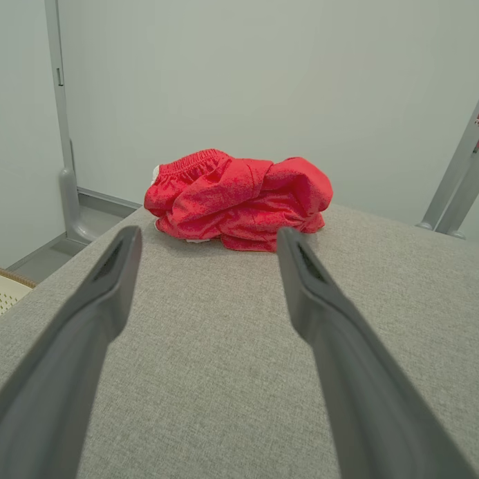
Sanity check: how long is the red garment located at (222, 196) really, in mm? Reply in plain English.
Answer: The longest side of the red garment located at (222, 196) is approximately 186 mm.
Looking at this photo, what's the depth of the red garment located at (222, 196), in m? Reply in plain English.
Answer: The red garment located at (222, 196) sits 0.328 m from the camera.
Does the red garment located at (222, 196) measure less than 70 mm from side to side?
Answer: no
